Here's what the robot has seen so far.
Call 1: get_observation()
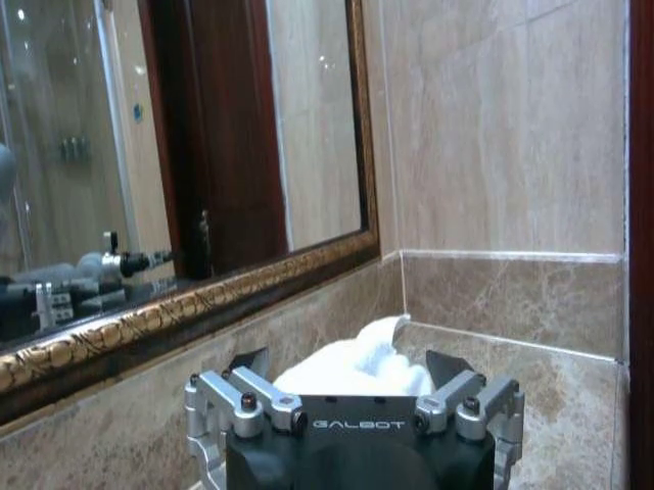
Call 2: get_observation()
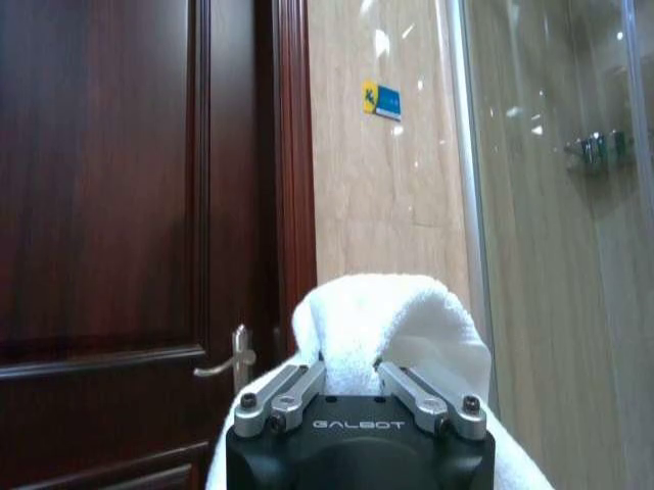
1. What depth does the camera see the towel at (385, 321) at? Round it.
20 cm
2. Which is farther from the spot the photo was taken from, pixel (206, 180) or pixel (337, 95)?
Pixel (337, 95)
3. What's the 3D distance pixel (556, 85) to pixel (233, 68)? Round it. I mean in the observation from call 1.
103 cm
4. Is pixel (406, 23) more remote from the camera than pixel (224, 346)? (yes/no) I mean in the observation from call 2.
Yes
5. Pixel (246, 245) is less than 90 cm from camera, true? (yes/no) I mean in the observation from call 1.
No
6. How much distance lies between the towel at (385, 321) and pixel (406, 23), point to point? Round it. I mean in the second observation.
100 cm
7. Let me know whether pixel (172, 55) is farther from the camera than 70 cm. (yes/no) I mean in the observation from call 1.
Yes
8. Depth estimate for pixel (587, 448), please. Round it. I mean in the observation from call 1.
36 cm
